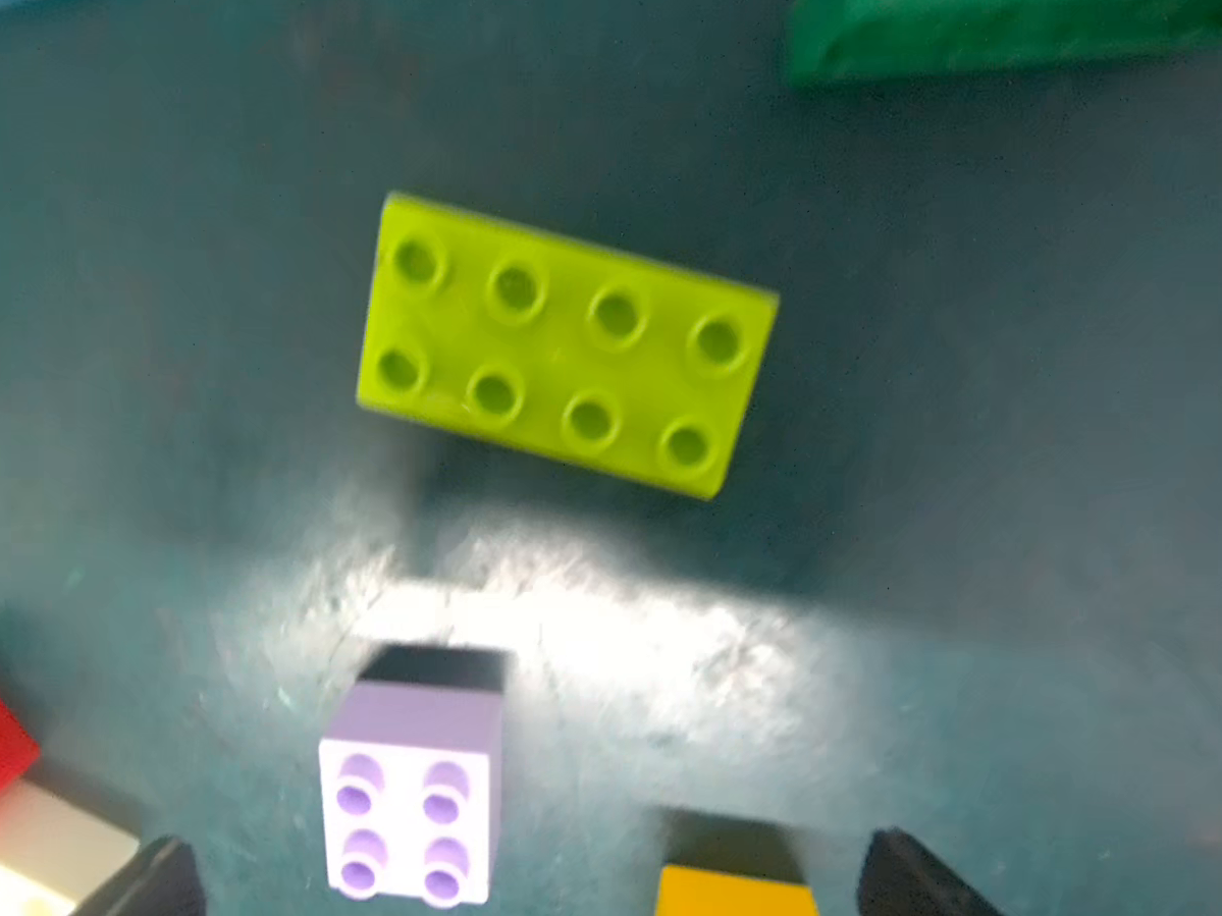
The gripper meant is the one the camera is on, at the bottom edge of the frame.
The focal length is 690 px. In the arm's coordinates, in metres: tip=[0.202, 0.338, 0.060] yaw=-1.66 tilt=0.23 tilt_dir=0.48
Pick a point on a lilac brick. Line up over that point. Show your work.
Lilac brick: at (411, 791)
Where the gripper would land: (547, 688)
Offset right in the picture ≈ -0.023 m
Offset up in the picture ≈ -0.011 m
Picture right, in the arm's axes = (cos(yaw), sin(yaw)) = (cos(-1.66), sin(-1.66)) = (-0.089, -0.996)
Picture up, in the arm's axes = (-sin(yaw), cos(yaw)) = (0.996, -0.089)
Move = offset right × picture right + offset up × picture up = -0.023 × (-0.089, -0.996) + (-0.011) × (0.996, -0.089) = (-0.009, 0.024) m
New position = tip + move = (0.202, 0.338) + (-0.009, 0.024) = (0.193, 0.362) m
Distance to move = √((-0.009)² + 0.024²) = 0.026 m
Already lined up (within 0.02 m)? 0.026 ≥ 0.02, so no
